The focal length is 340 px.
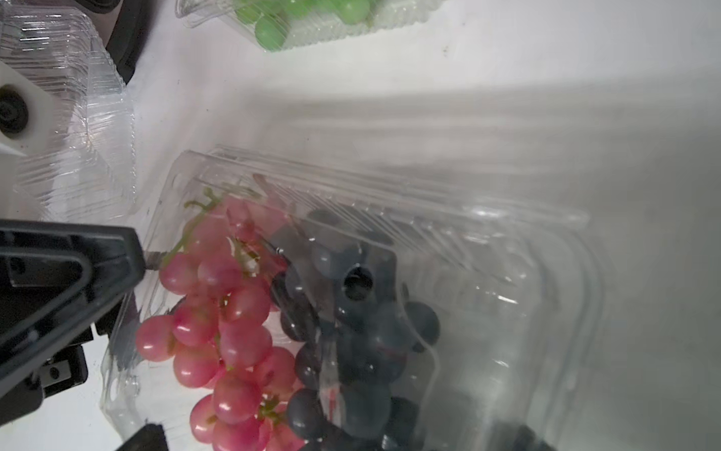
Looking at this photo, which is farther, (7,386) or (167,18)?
(167,18)

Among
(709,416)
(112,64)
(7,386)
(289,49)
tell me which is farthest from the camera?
(112,64)

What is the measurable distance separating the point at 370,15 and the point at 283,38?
0.235 feet

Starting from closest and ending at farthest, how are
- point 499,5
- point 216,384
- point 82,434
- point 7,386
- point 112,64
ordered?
point 7,386 → point 216,384 → point 499,5 → point 82,434 → point 112,64

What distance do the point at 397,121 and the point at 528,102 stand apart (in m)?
0.059

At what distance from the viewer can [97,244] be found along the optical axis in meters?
0.092

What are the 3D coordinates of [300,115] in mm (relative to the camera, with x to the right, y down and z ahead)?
(-39, -65, 219)

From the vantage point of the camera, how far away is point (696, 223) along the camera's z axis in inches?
4.58

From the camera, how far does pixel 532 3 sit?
0.160 metres

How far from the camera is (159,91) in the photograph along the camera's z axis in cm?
34.0

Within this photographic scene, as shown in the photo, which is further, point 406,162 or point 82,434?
point 82,434

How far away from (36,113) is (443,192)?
0.187 m

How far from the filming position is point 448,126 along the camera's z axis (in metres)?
0.166

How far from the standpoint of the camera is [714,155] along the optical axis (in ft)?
0.388

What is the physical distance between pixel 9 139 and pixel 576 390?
23.7cm

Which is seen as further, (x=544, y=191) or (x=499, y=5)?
(x=499, y=5)

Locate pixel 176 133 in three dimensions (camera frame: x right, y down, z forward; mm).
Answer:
(-169, -78, 303)

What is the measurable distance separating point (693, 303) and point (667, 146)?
0.158 ft

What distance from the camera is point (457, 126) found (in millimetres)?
164

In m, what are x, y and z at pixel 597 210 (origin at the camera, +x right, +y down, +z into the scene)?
(0.084, -0.004, 0.130)

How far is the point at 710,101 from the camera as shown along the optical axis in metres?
0.122

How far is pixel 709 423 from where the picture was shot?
104 millimetres

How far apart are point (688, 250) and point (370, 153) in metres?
0.127
